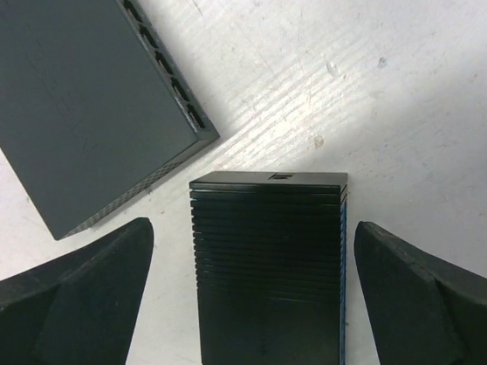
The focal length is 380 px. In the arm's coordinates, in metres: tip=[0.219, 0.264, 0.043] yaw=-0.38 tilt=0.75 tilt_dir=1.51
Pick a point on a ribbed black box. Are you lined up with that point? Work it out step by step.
Ribbed black box: at (267, 216)
Where the gripper would land if it went straight down: (260, 220)
Gap right in the image ≈ 0.002 m
Gap up in the image ≈ 0.002 m
Image right, in the arm's axes = (cos(yaw), sin(yaw)) = (cos(-0.38), sin(-0.38)) = (0.929, -0.371)
Image up, in the arm's axes = (-sin(yaw), cos(yaw)) = (0.371, 0.929)
Move = gap right × image right + gap up × image up = 0.002 × (0.929, -0.371) + 0.002 × (0.371, 0.929) = (0.003, 0.001) m
Goal = tip + move = (0.219, 0.264) + (0.003, 0.001) = (0.222, 0.265) m
Length of the move = √(0.003² + 0.001²) = 0.003 m
Lined up (within 0.02 m)? 0.003 < 0.02, so yes
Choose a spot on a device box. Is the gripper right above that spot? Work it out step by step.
Device box: at (72, 79)
Where the gripper would land if it went straight down: (260, 220)
Gap right in the image ≈ -0.093 m
Gap up in the image ≈ 0.060 m
Image right, in the arm's axes = (cos(yaw), sin(yaw)) = (cos(-0.38), sin(-0.38)) = (0.929, -0.371)
Image up, in the arm's axes = (-sin(yaw), cos(yaw)) = (0.371, 0.929)
Move = gap right × image right + gap up × image up = -0.093 × (0.929, -0.371) + 0.060 × (0.371, 0.929) = (-0.064, 0.090) m
Goal = tip + move = (0.219, 0.264) + (-0.064, 0.090) = (0.155, 0.354) m
Length of the move = √((-0.064)² + 0.090²) = 0.110 m
Lined up (within 0.02 m)? 0.110 ≥ 0.02, so no
